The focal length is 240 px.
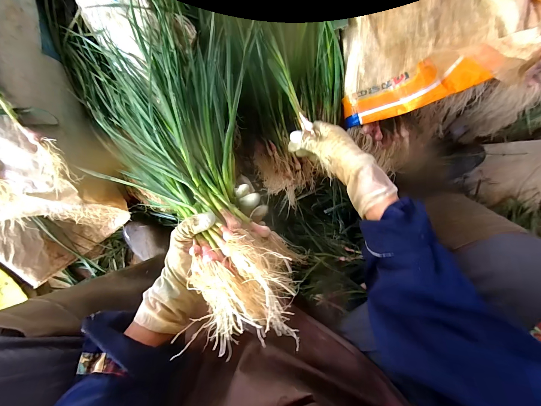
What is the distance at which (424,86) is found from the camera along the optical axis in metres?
0.387

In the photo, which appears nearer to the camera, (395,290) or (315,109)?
(395,290)

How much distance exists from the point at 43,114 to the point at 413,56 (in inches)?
27.32

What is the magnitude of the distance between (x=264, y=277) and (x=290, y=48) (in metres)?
0.425

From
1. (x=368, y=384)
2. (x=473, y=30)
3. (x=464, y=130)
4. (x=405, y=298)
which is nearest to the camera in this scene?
(x=405, y=298)

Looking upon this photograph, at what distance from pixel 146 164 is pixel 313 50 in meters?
0.365

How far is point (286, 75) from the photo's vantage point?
16.31 inches

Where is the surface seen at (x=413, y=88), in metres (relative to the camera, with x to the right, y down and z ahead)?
(0.236, -0.189, 0.396)

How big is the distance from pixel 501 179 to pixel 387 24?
64.0 cm

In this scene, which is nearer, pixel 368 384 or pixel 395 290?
pixel 395 290

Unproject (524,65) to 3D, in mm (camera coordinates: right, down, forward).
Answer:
(346, -187, 328)

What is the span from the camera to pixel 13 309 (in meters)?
0.295

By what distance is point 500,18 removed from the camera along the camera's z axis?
0.404 metres

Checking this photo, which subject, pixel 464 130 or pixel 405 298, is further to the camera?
pixel 464 130

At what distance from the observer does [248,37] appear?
434 mm

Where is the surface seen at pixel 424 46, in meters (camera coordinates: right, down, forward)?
(0.274, -0.279, 0.428)

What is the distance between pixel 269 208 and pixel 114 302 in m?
0.382

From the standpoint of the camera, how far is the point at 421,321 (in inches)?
9.73

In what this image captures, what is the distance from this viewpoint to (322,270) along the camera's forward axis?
2.048 feet

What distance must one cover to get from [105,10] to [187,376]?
24.69 inches

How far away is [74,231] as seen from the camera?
60.1 cm

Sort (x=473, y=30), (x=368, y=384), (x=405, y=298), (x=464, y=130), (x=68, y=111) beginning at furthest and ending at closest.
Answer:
(x=464, y=130) > (x=68, y=111) > (x=473, y=30) > (x=368, y=384) > (x=405, y=298)

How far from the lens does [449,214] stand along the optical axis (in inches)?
16.90
